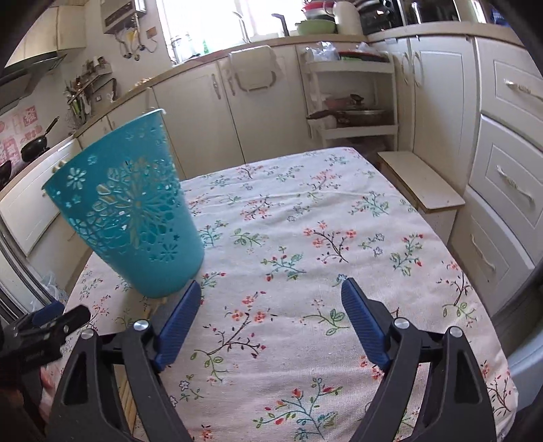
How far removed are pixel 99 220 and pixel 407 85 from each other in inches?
36.14

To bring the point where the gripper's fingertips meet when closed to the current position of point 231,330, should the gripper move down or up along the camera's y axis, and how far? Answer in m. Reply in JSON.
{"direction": "down", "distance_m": 0.045}

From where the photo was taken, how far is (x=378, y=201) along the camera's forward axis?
0.22 meters

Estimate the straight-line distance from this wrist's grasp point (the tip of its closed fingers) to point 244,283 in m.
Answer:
0.06

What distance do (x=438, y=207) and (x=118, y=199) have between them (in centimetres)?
62.0

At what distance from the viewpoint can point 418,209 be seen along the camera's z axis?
465 mm

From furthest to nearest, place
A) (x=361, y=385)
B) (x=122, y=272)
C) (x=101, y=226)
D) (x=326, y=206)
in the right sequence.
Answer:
(x=326, y=206), (x=122, y=272), (x=101, y=226), (x=361, y=385)

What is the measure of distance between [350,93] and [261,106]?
43.4 cm

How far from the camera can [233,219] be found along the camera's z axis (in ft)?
0.85

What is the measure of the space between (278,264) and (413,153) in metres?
0.78

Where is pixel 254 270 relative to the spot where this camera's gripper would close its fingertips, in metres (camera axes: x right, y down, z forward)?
(-0.017, 0.003, 0.062)

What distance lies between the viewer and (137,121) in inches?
4.23

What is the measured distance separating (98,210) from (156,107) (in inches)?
41.95

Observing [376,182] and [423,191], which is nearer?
[376,182]

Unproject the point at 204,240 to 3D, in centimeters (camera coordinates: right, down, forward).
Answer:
(-8.0, 1.5, 24.0)

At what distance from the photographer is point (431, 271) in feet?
0.45

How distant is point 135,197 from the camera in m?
0.13

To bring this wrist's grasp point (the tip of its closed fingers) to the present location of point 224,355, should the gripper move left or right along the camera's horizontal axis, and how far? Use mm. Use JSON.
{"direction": "left", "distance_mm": 36}

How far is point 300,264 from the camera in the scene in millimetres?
184

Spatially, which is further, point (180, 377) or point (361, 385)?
point (180, 377)

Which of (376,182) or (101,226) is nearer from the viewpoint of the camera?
(101,226)

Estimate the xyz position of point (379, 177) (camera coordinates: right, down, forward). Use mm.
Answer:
(150, -70, 257)

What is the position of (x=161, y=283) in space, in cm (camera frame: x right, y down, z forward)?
(-10.5, 5.3, 17.5)

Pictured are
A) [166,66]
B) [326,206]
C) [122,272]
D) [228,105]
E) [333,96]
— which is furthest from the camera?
[166,66]

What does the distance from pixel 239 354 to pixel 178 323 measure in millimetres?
73

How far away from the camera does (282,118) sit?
0.92m

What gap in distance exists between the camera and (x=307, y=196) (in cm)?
26.0
